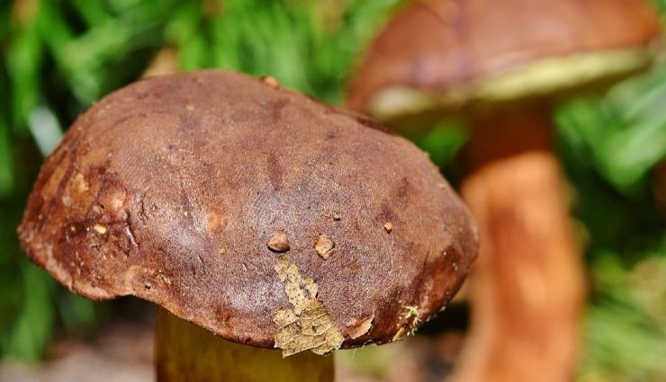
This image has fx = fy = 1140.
What's the depth of the dried leaf fragment at (303, 315) in this frame, in inches? A rough figure will do. Just the number.
=> 7
In this picture, how far from the camera is the brown mushroom cap at (231, 197), in inches? A rough figure will do. Just the number.
=> 7
distance from camera to the spot at pixel (393, 283), in inches? A rough figure will do. Just the number.
=> 7
Need depth of the spot at pixel (258, 282) from the camera. Report lengths in inches. A rough figure will do. Just the number.
=> 7
what is distance of the spot at pixel (242, 190) to the camera
Report lengths in inches. A rough figure will do. Just the number.
=> 7
depth of the spot at pixel (120, 160)
Report lengths in inches. A rough figure will do. Just the number.
=> 7
